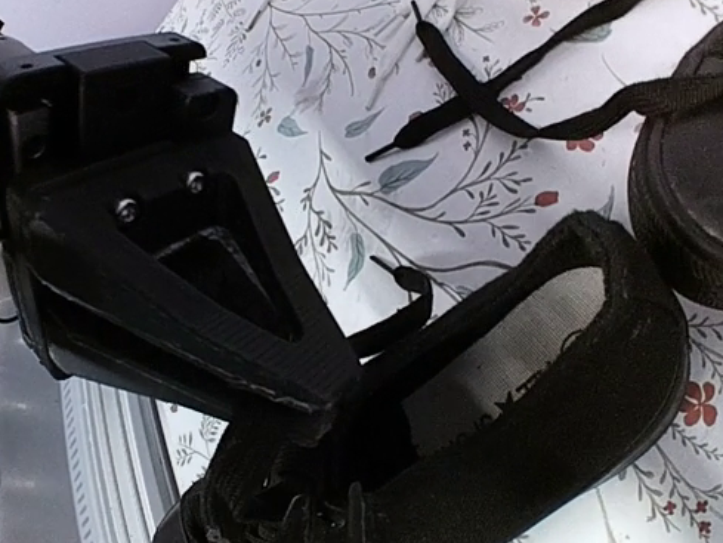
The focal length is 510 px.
[request] Would a 5.5 cm advance along the gripper axis move the fingertips beyond the level of the dark shoe at (x=714, y=169)?
[1] Yes
[2] No
[reply] [1]
[request] Tell me: right or left, which direction moves the gripper away from the dark shoe at (x=714, y=169)?
[1] left
[2] right
[reply] [1]
[request] For horizontal centring in the photo, must the flowered table cover at (x=691, y=531) travel left or right?
[1] right
[2] left
[reply] [2]
[request] In the image, is the dark shoe at (x=714, y=169) down or up with respect to the flowered table cover at (x=691, y=531)?
[1] down
[2] up
[reply] [2]
